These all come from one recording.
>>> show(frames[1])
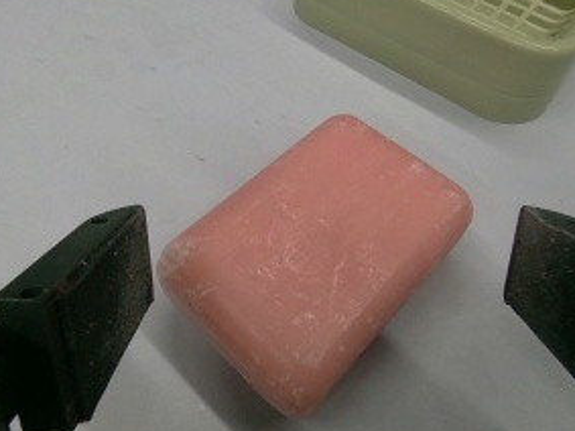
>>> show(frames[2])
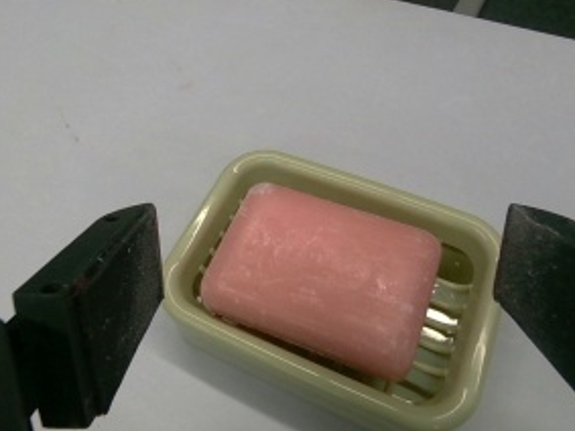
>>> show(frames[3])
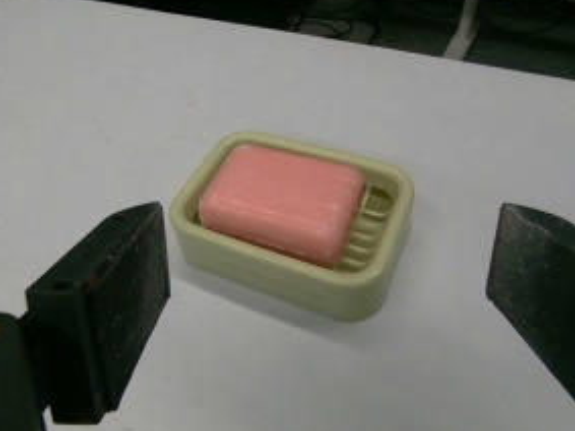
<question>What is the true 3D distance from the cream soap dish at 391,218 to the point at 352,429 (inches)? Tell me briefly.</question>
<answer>roughly 4.0 inches</answer>
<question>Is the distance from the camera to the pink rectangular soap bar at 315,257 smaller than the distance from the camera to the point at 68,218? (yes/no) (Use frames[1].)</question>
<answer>yes</answer>
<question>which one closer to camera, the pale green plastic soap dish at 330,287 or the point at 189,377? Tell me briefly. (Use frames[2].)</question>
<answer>The nearer one is the pale green plastic soap dish at 330,287.</answer>
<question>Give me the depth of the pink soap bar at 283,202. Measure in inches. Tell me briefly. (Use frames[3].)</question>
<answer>Maybe 8.7 inches.</answer>
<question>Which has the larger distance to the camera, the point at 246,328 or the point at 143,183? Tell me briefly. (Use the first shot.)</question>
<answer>I think the point at 143,183.</answer>
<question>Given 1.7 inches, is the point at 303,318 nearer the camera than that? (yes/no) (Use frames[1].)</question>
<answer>no</answer>
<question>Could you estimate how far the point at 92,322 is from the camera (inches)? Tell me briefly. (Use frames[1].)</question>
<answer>2.8 inches or so.</answer>
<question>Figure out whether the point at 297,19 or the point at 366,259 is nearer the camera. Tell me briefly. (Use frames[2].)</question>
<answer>The point at 366,259, it seems.</answer>
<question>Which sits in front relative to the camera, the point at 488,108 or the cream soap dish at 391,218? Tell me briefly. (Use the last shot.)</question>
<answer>I'd say the cream soap dish at 391,218.</answer>
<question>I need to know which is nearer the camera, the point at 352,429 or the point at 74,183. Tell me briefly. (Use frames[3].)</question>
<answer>The point at 352,429 is closer to the camera.</answer>
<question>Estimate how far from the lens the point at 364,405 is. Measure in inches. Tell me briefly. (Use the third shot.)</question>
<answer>The depth is 7.9 inches.</answer>
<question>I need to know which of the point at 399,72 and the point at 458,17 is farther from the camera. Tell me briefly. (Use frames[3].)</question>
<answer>The more distant is the point at 458,17.</answer>
